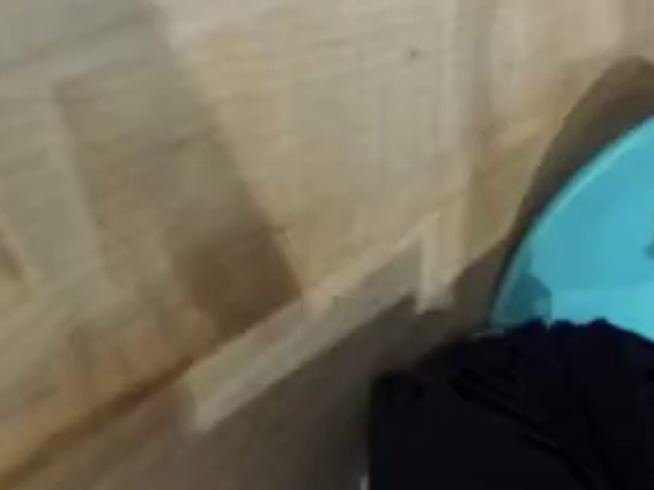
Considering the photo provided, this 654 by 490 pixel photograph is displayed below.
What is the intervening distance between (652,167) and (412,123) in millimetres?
72

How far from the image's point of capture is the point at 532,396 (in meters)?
0.162

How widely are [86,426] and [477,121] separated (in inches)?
3.70

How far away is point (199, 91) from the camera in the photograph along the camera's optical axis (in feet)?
0.346

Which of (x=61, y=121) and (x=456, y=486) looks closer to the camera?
(x=61, y=121)

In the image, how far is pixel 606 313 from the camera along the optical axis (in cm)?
19.9

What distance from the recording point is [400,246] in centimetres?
15.6

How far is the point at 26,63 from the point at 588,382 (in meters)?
0.122

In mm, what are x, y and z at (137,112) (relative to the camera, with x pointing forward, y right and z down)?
(99, -22, -15)

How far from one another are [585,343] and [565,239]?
2.6 centimetres

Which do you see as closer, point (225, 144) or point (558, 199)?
point (225, 144)

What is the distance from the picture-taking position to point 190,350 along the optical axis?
12.0 cm

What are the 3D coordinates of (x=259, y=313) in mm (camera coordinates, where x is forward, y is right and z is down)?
(129, -10, 11)

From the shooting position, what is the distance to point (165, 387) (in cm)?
11.8

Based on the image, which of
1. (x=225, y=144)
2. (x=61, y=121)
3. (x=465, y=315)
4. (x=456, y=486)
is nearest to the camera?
(x=61, y=121)

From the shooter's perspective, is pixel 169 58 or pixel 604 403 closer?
pixel 169 58

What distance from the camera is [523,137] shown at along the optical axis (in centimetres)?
18.1

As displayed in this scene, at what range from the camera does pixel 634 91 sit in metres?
0.226

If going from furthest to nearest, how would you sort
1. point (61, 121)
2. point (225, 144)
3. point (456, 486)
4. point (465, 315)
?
1. point (465, 315)
2. point (456, 486)
3. point (225, 144)
4. point (61, 121)

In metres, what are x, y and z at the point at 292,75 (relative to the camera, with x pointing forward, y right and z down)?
(0.118, -0.005, -0.023)

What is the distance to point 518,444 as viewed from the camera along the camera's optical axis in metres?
0.145

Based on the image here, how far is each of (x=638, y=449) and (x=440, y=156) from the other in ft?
0.207

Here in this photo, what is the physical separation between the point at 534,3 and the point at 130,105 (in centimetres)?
9.8
